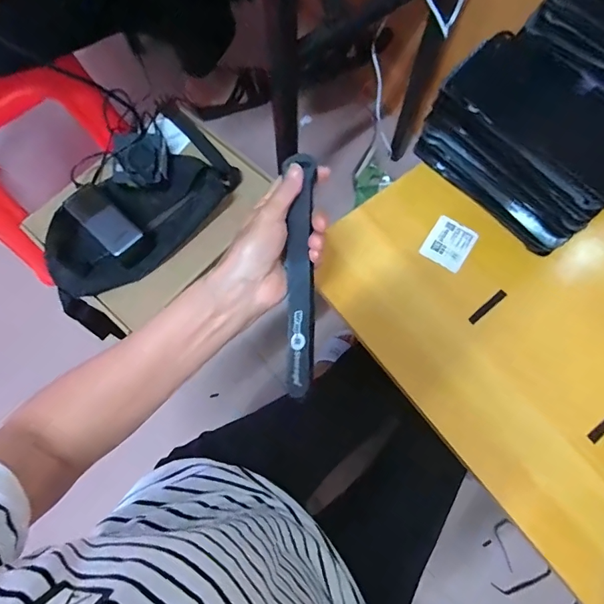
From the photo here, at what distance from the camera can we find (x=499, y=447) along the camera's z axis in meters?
0.445

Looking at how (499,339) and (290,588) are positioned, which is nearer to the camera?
(290,588)

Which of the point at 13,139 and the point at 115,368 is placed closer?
the point at 115,368

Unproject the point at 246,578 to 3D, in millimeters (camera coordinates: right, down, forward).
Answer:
(-36, 177, 271)

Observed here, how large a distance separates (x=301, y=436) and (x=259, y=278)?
1.079 feet

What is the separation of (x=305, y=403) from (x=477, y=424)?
0.720 feet

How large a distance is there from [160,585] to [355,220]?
38.6 cm

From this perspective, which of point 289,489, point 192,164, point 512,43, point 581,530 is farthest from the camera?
point 192,164

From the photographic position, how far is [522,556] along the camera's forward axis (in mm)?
815

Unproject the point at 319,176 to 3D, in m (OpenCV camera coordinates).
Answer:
(0.015, -0.108, 0.366)

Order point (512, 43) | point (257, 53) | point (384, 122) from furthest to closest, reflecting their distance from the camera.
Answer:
point (384, 122)
point (257, 53)
point (512, 43)

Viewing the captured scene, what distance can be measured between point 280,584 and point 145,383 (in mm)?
176

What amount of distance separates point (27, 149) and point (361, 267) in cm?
118.3

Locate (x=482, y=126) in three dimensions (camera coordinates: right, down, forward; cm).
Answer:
(19.0, -18.6, 44.7)

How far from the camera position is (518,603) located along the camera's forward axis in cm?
80.4

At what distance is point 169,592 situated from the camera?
0.221 meters

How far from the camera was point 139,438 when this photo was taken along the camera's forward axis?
2.899ft

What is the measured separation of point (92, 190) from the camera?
0.636 m

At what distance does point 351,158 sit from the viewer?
1.175m

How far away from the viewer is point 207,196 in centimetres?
67.5

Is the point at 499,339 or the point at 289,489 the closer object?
the point at 499,339

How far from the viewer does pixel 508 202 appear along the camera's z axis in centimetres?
47.5

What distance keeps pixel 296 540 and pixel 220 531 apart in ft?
0.441
